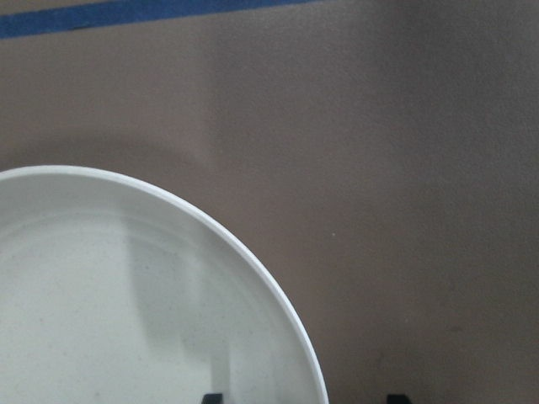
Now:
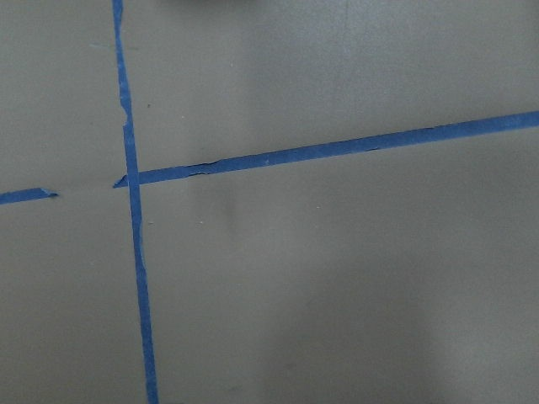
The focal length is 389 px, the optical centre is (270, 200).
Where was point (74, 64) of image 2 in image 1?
out of view
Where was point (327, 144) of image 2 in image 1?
[14, 18]
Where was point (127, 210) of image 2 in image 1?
out of view
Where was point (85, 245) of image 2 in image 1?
out of view
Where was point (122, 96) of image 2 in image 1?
out of view
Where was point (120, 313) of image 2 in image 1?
out of view
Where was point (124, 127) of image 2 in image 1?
out of view
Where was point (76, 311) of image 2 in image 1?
out of view
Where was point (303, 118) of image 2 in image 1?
out of view
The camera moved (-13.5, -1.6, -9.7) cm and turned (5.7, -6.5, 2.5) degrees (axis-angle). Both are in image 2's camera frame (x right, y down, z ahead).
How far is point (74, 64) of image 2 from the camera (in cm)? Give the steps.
In image 1: out of view, so can't triangulate
Estimated depth ≈ 33.2 cm
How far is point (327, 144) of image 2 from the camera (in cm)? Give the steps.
In image 1: (14, 18)
Lens distortion: small
Corrected for the turn = (14, 18) rotated by (-5.7, 6.5, -2.5) degrees = (75, 82)
Parallax in x = 75 − 327 = -252 px
Pixels from centre = 75 − 270 = -195 px
Depth = (focal length × move right − pixels from centre × move ahead) / parallax = (389 × (-13.5) − (-195) × (-9.7)) / (-252) = (-5251.5 − 1891.5) / (-252) = -7143 / (-252) = 28.3 cm
